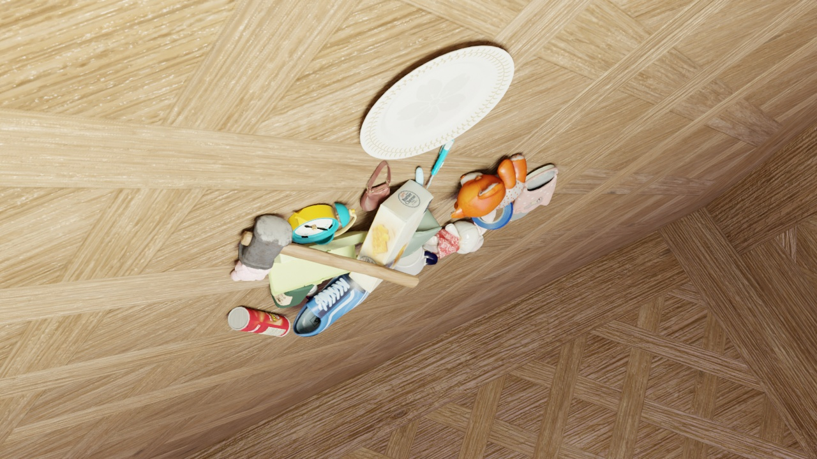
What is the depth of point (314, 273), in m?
1.07
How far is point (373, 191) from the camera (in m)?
0.97
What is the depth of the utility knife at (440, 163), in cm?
104.3
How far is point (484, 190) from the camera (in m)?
1.14
